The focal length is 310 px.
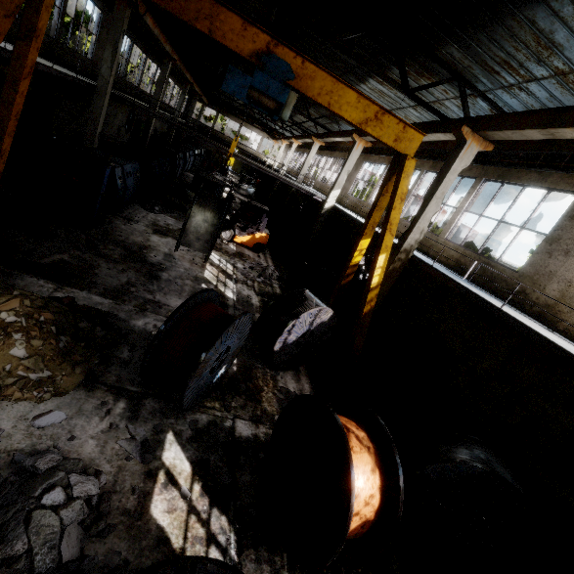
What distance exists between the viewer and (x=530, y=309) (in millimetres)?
8749

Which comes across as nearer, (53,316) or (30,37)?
(53,316)

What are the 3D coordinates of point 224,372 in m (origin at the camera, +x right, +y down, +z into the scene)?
(-1.31, 1.78, 6.62)

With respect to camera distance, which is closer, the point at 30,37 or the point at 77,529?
the point at 77,529

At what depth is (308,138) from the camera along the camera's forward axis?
2866 centimetres

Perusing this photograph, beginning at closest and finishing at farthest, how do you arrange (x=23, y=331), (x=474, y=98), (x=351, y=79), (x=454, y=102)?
(x=23, y=331), (x=474, y=98), (x=454, y=102), (x=351, y=79)

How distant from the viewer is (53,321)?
5.80 metres

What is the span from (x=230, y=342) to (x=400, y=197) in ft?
20.3

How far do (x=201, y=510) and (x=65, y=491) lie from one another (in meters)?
1.77

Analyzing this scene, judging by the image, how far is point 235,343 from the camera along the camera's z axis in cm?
620

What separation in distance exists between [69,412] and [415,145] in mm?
9865

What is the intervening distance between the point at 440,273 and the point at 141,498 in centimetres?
848

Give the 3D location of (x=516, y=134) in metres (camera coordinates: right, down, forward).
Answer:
(5.68, -3.78, 7.66)

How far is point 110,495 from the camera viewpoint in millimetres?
4125

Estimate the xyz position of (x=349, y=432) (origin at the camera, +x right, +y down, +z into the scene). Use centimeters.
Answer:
(88, 204, 441)

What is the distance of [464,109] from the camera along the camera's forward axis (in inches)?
406

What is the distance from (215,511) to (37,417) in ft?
9.57

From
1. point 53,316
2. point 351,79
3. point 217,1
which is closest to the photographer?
point 53,316

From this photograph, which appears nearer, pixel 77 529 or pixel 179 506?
pixel 77 529

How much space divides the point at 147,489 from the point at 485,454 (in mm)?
5316

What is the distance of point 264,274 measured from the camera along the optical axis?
14063mm

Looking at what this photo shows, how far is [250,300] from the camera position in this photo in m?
11.4

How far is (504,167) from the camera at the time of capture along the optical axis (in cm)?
1125
